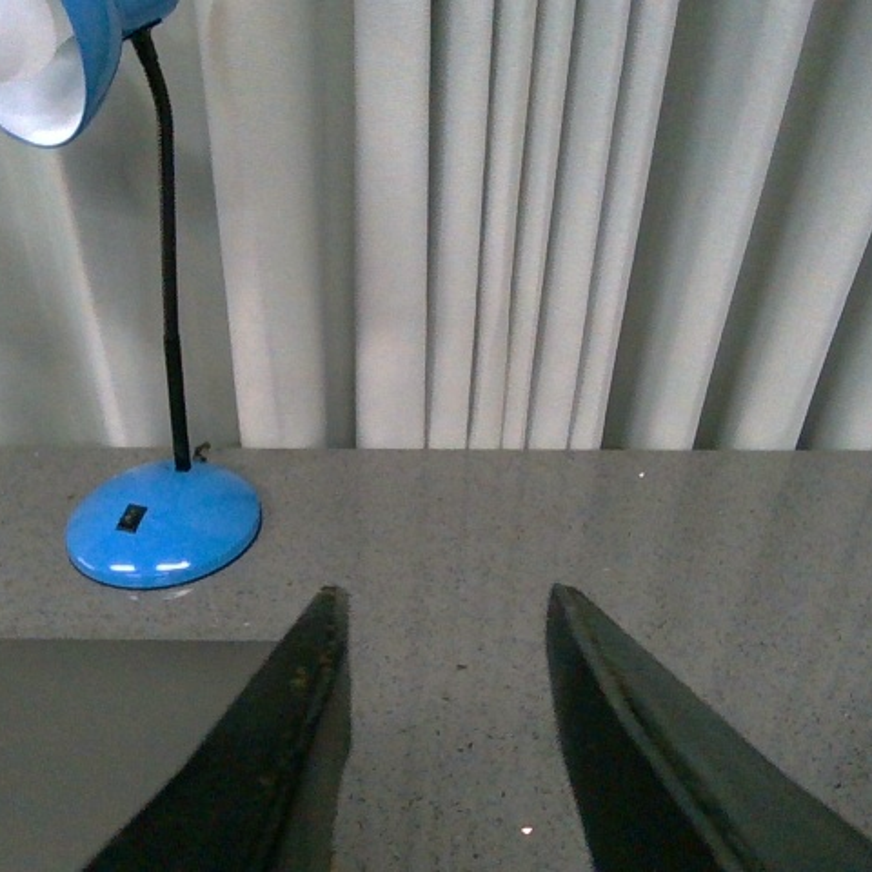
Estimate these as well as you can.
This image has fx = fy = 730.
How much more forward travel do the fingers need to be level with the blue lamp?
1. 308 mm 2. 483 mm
1.
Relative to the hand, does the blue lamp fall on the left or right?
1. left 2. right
1.
